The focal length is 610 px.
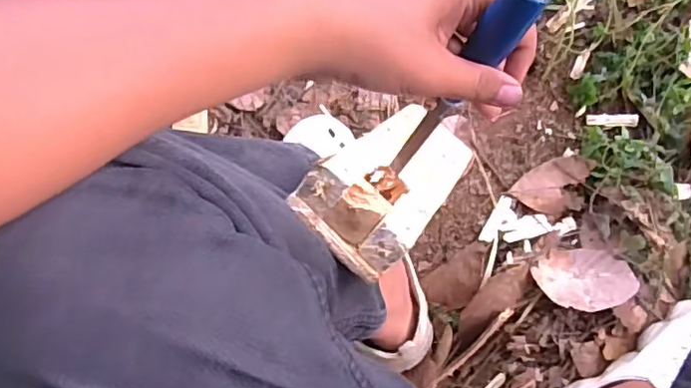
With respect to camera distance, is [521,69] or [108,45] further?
[521,69]

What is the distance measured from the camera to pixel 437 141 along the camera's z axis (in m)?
0.597

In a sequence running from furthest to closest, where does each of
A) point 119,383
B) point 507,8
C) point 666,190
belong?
point 666,190 → point 507,8 → point 119,383

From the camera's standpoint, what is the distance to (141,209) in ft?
0.897

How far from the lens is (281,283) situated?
32.5 centimetres

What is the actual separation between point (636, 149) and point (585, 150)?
0.058 metres

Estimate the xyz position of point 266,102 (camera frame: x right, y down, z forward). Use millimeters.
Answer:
(-88, -107, 717)

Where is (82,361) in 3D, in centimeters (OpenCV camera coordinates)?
(-10.0, 6.4, 25.9)

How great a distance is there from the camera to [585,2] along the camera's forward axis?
2.177 ft

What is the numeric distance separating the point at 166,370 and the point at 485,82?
212 millimetres

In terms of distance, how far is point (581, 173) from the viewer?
0.670m

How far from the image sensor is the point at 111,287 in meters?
0.264

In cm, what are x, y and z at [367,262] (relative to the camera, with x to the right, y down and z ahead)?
(1.8, 5.0, 44.9)

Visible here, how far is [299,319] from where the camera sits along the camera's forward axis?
32.8 cm

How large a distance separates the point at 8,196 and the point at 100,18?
0.068m

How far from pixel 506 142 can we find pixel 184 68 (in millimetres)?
509

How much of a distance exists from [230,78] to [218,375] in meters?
0.133

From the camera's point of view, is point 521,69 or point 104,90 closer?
point 104,90

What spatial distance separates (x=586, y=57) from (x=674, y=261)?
25.9cm

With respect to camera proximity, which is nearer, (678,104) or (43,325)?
(43,325)

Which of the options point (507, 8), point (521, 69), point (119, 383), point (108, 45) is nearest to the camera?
point (108, 45)

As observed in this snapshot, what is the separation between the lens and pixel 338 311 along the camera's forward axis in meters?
0.467

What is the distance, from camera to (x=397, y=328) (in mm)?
599
